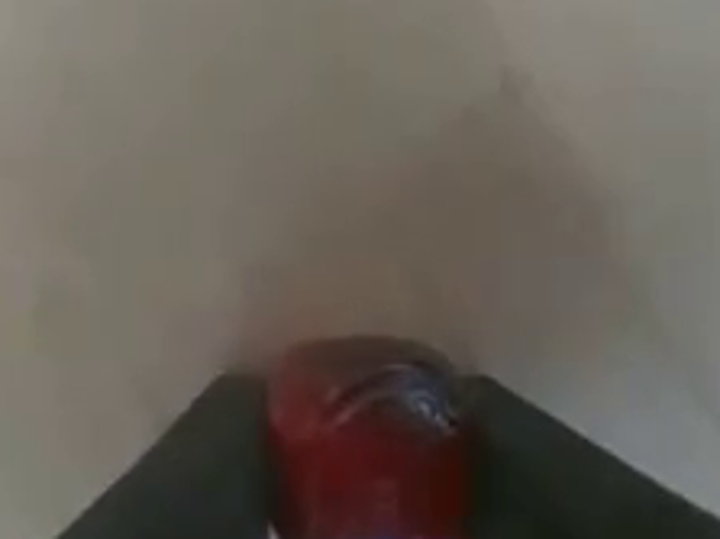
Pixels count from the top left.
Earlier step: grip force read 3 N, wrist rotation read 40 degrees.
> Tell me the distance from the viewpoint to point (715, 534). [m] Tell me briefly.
Point (715, 534) sits about 0.074 m away.
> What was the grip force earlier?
3 N
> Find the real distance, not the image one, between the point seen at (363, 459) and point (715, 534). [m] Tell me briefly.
Looks like 0.031 m.
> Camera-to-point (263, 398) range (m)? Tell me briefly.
Depth: 0.100 m.
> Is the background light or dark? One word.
Light
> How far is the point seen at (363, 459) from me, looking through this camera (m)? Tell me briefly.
Roughly 0.093 m.
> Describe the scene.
A shiny red object sits between two dark gripper fingers at the bottom of the view. Behind it is a pale, blurry background with a soft shadow. The whole picture is out of focus.
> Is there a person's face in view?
No, there is no face in view.
